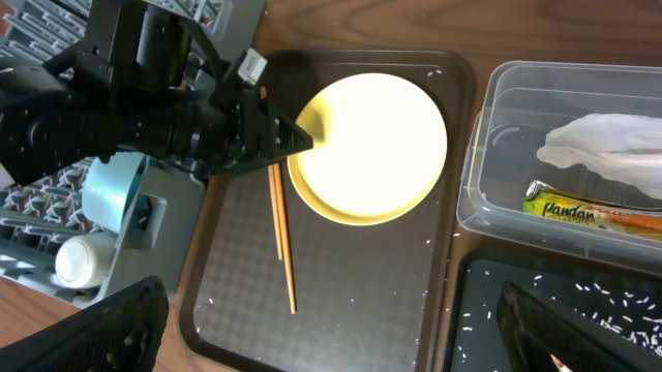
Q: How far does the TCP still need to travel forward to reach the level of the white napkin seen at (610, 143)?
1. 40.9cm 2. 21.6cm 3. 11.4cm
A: 2
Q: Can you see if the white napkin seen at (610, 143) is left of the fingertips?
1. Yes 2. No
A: 2
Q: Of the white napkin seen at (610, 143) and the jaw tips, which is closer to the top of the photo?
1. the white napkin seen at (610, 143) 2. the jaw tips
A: 1
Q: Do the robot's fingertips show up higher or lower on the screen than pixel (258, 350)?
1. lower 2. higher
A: 2
